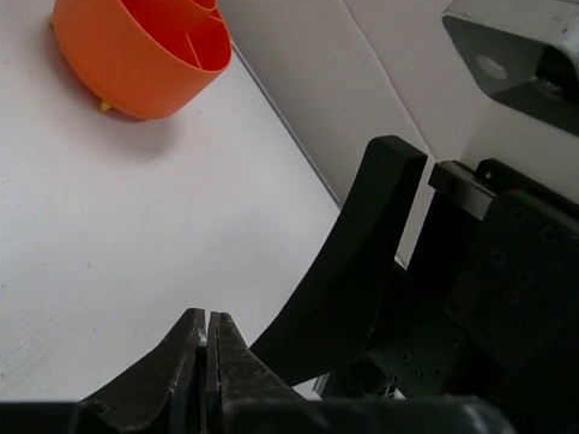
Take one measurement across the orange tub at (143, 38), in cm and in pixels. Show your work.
Actual size ≈ 15.5 cm
Opposite edges: (60, 46), (230, 46)
Size in pixels = 230 - 60 = 170 px
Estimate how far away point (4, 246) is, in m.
0.310
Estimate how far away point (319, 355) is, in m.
0.196
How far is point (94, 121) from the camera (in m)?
0.416
